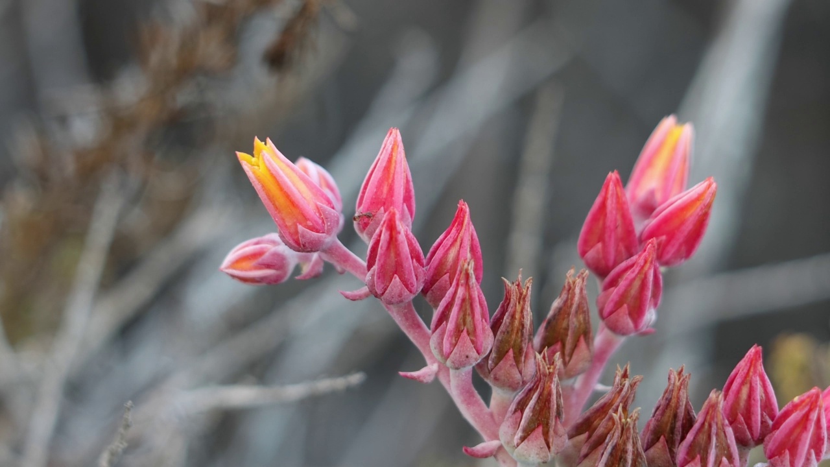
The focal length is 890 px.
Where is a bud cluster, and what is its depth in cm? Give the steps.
Location: (645, 228)
Opposite edges: (608, 328), (685, 124)
Size in pixels = √((685 - 608)² + (328 - 124)²) = 218 px
True size ≈ 2.5 cm
Distance from the camera = focal length · true size / size in pixels = 890 · 2.5 / 218 = 10.2 cm
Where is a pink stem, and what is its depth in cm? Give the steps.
Location: (592, 372)
Opposite edges: (565, 425), (612, 333)
Size in pixels = √((612 - 565)² + (425 - 333)²) = 103 px
True size ≈ 1.2 cm
Distance from the camera = focal length · true size / size in pixels = 890 · 1.2 / 103 = 10.4 cm
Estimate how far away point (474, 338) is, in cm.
8.9
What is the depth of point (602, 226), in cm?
10.3
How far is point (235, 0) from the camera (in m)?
0.141
